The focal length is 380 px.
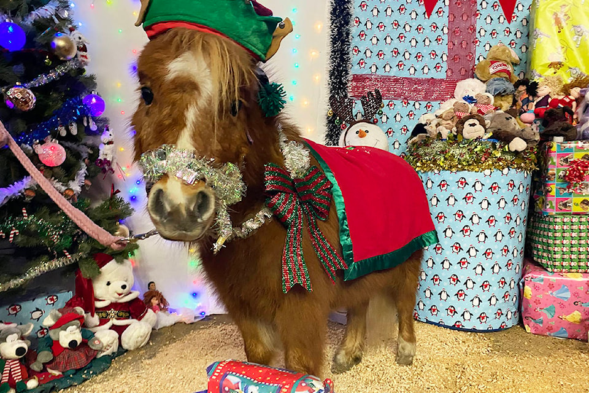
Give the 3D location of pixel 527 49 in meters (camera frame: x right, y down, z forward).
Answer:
(1.34, -0.84, 2.21)

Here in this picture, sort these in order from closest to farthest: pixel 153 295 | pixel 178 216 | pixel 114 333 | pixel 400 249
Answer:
pixel 178 216 < pixel 400 249 < pixel 114 333 < pixel 153 295

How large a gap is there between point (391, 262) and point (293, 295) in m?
0.48

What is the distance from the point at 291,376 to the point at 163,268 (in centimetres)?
144

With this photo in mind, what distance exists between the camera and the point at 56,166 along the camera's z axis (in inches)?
65.4

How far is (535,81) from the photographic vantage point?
204 cm

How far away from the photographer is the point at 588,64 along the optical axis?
2057 mm

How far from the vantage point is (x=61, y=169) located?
5.52 ft

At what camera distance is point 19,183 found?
1542mm

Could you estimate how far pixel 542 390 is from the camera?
1.36 m

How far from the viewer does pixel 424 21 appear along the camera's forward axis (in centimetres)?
224

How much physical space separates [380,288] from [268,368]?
61 centimetres

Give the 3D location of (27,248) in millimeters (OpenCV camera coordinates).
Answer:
(-1183, 230, 1701)

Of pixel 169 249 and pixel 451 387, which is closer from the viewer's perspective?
pixel 451 387

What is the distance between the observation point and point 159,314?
201 cm

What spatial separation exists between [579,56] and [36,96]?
2669 millimetres

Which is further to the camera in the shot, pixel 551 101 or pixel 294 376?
pixel 551 101

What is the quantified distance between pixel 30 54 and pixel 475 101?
2.13 metres

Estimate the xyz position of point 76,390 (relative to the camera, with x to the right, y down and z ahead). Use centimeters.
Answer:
(-82, 73, 144)

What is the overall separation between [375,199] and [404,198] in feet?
0.74

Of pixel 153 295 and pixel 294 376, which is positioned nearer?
pixel 294 376

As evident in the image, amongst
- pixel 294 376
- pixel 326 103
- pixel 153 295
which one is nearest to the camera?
pixel 294 376

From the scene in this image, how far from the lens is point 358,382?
143 cm
